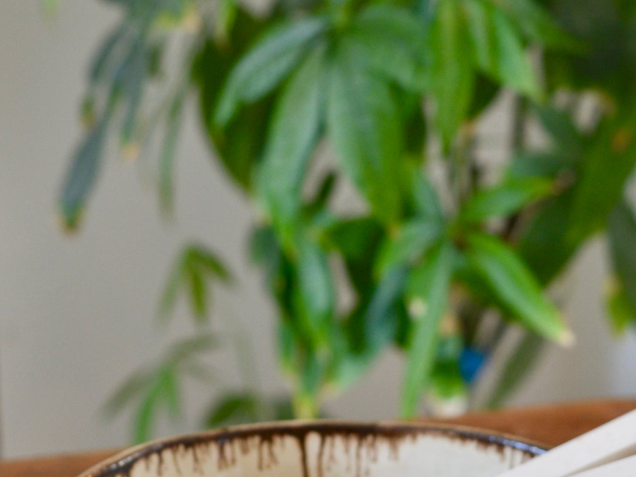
Q: Width of the green leaf @ x=365, y=132 please. Answer in centimetres. Digits only.
A: 4.7
Q: What's the z-distance of the green leaf @ x=365, y=132 from the camera in centimetres? Digits only.
A: 108.5
